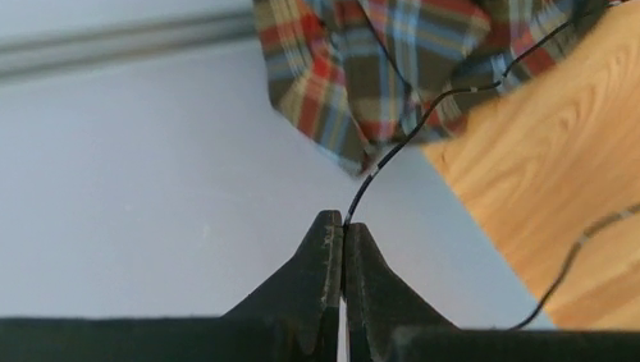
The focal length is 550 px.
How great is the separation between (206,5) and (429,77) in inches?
10.66

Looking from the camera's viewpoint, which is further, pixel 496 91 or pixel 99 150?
pixel 99 150

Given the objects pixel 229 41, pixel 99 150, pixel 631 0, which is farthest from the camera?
pixel 229 41

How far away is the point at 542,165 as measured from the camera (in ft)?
1.396

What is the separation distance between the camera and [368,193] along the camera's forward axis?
54.9cm

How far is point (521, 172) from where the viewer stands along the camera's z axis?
17.46 inches

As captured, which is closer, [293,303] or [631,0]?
[293,303]

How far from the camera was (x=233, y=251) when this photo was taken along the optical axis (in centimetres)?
47.2

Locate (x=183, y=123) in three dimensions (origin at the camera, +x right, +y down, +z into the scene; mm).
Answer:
(-130, -56, 534)

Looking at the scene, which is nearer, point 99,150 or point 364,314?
point 364,314

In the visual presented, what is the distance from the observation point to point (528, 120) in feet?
1.388

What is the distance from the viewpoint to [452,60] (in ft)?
1.350

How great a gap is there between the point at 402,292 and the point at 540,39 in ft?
1.051

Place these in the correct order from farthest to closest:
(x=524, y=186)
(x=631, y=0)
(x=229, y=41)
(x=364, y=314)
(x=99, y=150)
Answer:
(x=229, y=41)
(x=99, y=150)
(x=524, y=186)
(x=631, y=0)
(x=364, y=314)

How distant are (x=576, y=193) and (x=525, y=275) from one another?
0.327ft

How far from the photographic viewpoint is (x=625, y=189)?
373 mm

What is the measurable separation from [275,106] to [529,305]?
1.015 feet

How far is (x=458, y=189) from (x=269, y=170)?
0.179 meters

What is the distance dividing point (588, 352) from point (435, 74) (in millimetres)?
419

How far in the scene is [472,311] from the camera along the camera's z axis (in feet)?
1.639

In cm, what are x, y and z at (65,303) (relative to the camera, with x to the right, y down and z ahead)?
(-18.4, 8.9, 41.2)

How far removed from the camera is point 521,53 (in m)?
0.372

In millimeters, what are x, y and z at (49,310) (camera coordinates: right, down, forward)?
(-193, 92, 406)
